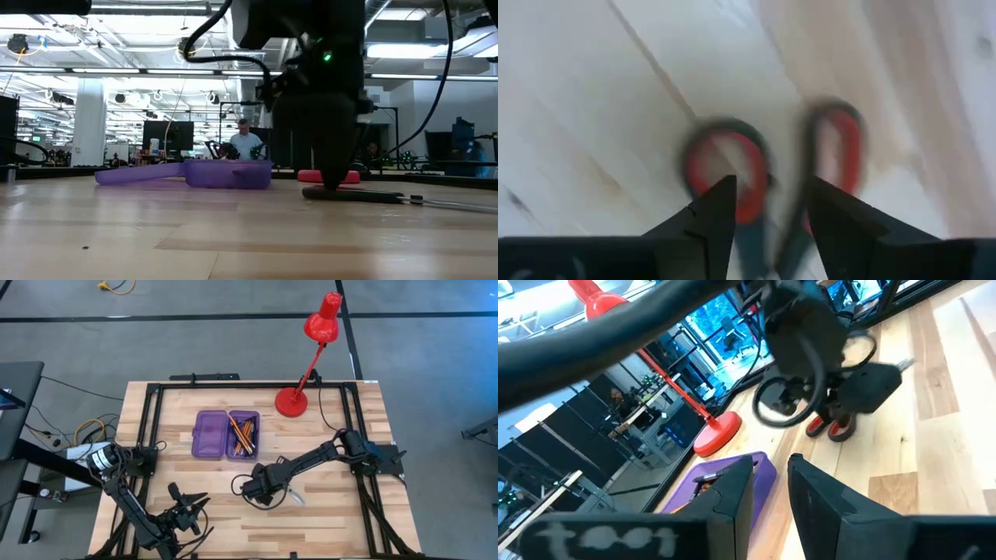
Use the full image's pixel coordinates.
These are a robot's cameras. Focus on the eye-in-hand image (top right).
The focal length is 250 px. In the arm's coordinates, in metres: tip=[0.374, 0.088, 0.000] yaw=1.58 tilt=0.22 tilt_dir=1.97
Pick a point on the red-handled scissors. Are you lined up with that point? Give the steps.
Red-handled scissors: pixel (727, 168)
Spot straight below the gripper: (767, 175)
Gap right in the picture ≈ -0.018 m
Gap up in the picture ≈ 0.004 m
Picture right, in the arm's axes = (cos(yaw), sin(yaw)) = (cos(1.58), sin(1.58)) = (-0.009, 1.000)
Picture up, in the arm's axes = (-sin(yaw), cos(yaw)) = (-1.000, -0.009)
Move = gap right * picture right + gap up * picture up = -0.018 * (-0.009, 1.000) + 0.004 * (-1.000, -0.009) = (-0.004, -0.018) m
Goal = tip + move = (0.374, 0.088) + (-0.004, -0.018) = (0.370, 0.070) m
Length of the move = sqrt((-0.004)^2 + (-0.018)^2) = 0.018 m
Lined up (within 0.02 m)? 0.018 < 0.02, so yes
